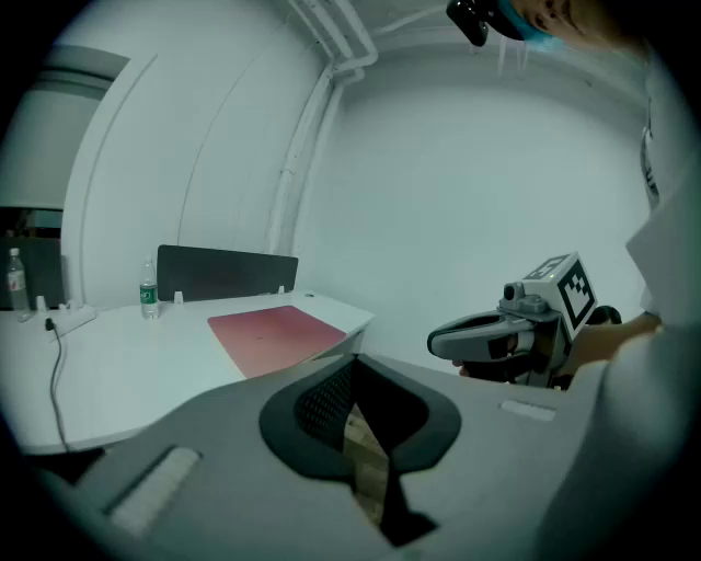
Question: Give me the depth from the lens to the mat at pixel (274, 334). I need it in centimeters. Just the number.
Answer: 56

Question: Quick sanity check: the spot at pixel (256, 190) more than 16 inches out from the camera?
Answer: yes

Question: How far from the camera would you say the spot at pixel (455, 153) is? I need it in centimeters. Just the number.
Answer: 82

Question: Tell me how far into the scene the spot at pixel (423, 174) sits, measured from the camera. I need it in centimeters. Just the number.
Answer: 92

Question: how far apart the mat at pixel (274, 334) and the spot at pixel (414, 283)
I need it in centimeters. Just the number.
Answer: 80

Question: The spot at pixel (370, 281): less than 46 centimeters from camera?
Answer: no

